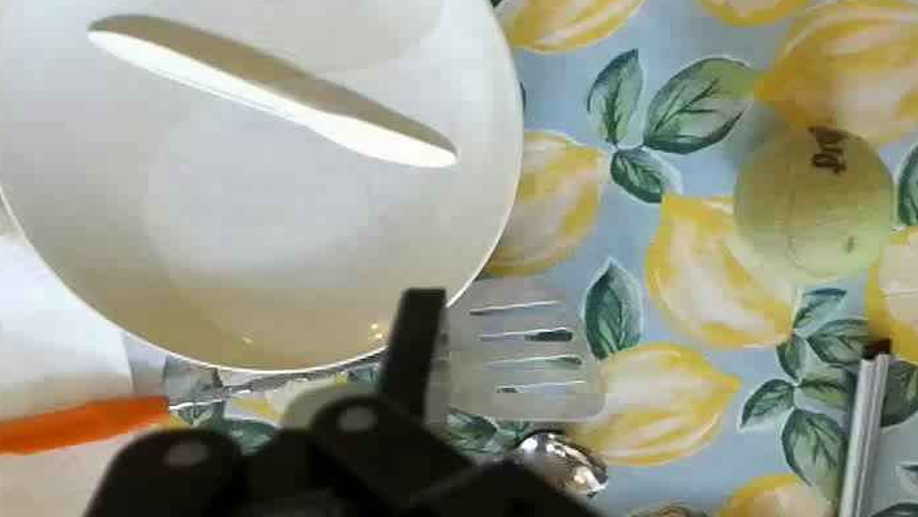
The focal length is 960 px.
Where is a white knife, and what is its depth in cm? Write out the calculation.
Position in the image: (277, 97)
Endpoints: (102, 21), (456, 158)
Apparent size = sqrt((456 - 102)**2 + (158 - 21)**2) = 380 px
Real size ~ 15.6 cm
Depth = focal length * real size / apparent size = 960 * 15.6 / 380 = 39.4 cm
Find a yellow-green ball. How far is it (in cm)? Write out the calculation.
Position in the image: (813, 204)
Endpoints: (765, 135), (864, 267)
Apparent size = sqrt((864 - 765)**2 + (267 - 135)**2) = 165 px
Real size ~ 7.2 cm
Depth = focal length * real size / apparent size = 960 * 7.2 / 165 = 41.9 cm
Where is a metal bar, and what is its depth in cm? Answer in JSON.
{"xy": [862, 438], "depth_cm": 48.0}
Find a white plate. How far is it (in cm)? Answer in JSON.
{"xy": [239, 270], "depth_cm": 44.5}
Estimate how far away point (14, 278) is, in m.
0.436
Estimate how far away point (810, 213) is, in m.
0.413
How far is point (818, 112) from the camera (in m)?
0.433
